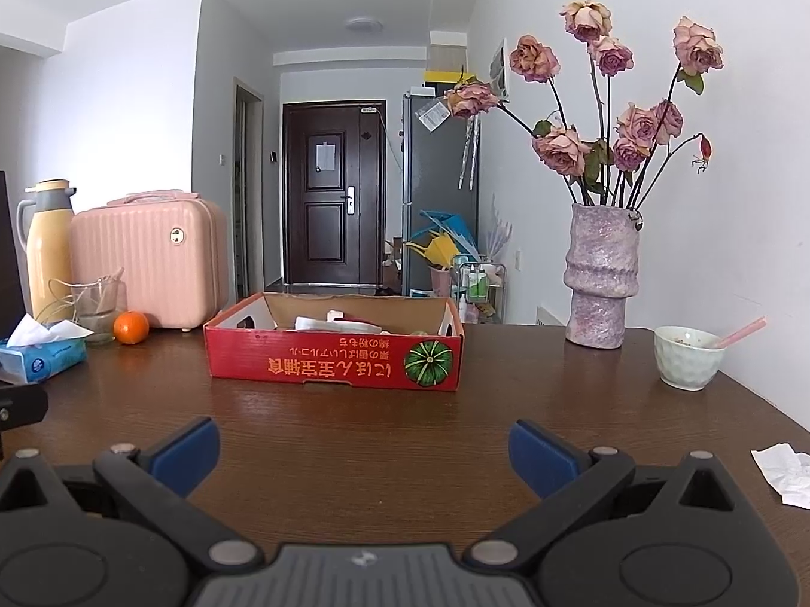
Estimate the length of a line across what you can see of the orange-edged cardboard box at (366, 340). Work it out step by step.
Physical size ≈ 32.1 cm
Opposite edges: (204, 334), (462, 345)
Apparent size = √((462 - 204)² + (345 - 334)²) = 258 px
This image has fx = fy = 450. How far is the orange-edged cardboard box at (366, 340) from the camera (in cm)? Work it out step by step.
Distance from the camera = focal length × physical size / apparent size = 450 × 32.1 / 258 = 56.0 cm
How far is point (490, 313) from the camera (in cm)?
224.3
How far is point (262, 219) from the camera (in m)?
4.291
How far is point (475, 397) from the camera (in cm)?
51.5
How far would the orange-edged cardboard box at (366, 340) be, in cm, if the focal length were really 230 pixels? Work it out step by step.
Distance from the camera = focal length × physical size / apparent size = 230 × 32.1 / 258 = 28.6 cm
